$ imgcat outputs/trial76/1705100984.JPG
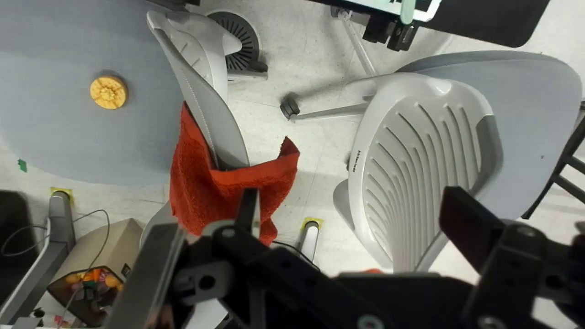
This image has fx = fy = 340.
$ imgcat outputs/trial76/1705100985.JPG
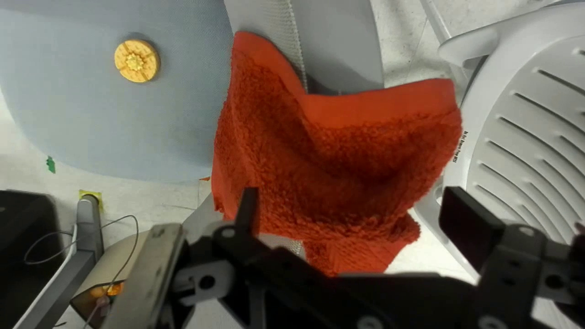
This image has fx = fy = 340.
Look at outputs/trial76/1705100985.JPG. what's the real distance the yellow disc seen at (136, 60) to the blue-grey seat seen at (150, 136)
Roughly 152 millimetres in a straight line.

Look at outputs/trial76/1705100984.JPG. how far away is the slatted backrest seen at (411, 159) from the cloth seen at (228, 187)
They're about 354 millimetres apart.

